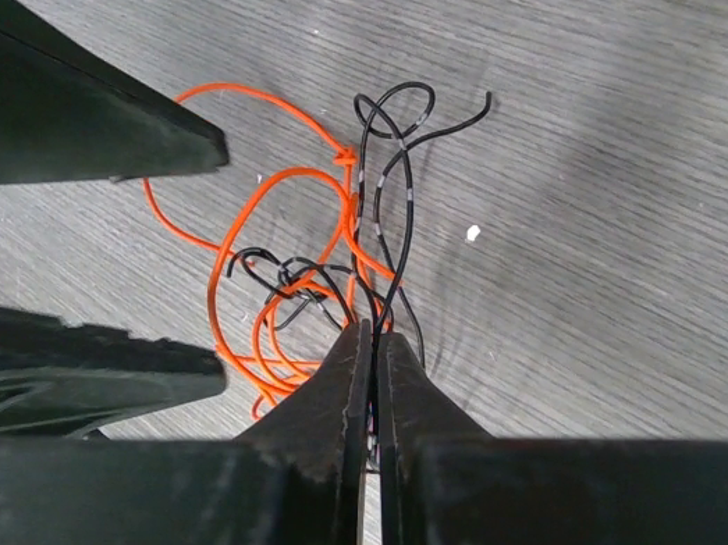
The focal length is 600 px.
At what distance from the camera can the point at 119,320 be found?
0.918 ft

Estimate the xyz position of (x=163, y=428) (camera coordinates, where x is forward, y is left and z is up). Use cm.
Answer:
(28.3, 9.3, -7.3)

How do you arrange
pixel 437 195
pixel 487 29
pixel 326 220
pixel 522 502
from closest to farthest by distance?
1. pixel 522 502
2. pixel 487 29
3. pixel 437 195
4. pixel 326 220

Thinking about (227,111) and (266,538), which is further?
(227,111)

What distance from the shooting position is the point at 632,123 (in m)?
0.143

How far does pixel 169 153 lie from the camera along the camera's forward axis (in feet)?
0.524

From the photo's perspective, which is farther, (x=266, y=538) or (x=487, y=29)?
(x=487, y=29)

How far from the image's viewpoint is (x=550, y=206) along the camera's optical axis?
0.521 feet

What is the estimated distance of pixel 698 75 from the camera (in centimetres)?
13.3

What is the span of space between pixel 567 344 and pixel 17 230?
0.274 metres

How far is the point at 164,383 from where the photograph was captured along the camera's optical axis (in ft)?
0.416

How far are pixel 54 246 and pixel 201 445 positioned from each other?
0.294 meters

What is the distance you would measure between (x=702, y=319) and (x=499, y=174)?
0.208 ft

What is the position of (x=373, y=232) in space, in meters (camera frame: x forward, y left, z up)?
(0.191, -0.003, 0.013)

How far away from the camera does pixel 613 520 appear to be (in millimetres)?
31

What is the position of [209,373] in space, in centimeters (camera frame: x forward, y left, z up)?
(13.1, 3.3, -2.2)

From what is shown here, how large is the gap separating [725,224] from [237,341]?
0.173m

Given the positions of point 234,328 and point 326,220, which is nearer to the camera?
point 326,220

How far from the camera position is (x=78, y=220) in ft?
0.907

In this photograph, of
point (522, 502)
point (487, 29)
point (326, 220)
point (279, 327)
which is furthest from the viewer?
point (279, 327)

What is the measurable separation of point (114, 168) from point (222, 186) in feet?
0.201

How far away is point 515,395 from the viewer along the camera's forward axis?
17.9 cm

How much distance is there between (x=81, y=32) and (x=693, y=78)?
222 millimetres
